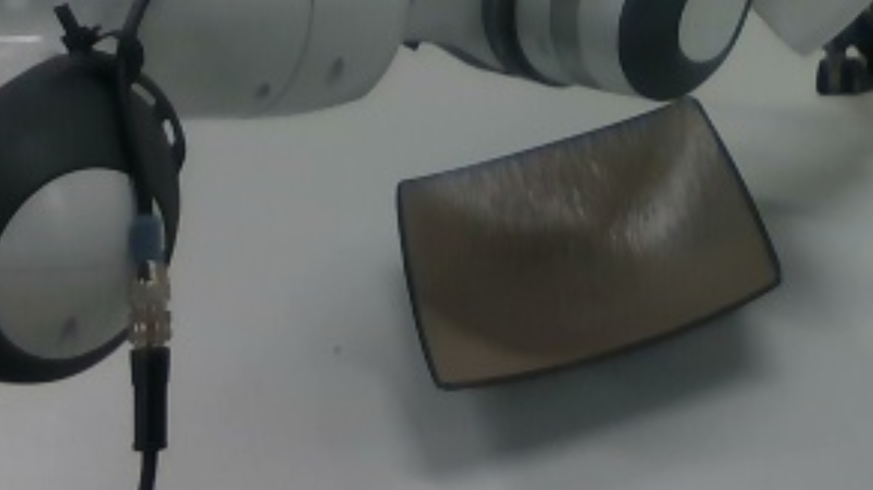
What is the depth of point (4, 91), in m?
0.634
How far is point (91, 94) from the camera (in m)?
0.646
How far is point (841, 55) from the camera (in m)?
1.106
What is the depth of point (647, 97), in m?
0.944
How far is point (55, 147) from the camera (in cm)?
61.7
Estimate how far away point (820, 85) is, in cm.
111.2
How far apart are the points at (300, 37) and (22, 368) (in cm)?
18.2
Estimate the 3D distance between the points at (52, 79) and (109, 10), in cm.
5.0
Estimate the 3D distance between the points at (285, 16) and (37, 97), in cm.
12.4
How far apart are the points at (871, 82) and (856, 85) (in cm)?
2.0
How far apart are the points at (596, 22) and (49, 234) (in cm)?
36.9
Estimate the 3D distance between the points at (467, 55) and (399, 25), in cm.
22.3
